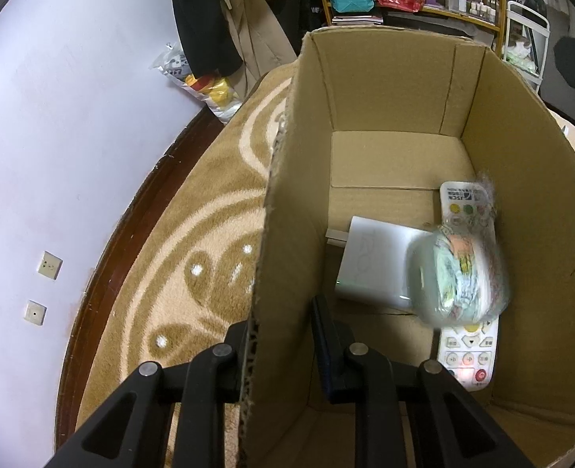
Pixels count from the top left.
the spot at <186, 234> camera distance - 9.4 inches.
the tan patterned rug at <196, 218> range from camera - 9.6 inches.
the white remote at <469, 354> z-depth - 4.1 inches.
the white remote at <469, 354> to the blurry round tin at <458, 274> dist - 2.4 inches.
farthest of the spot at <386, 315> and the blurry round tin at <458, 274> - The spot at <386, 315>.
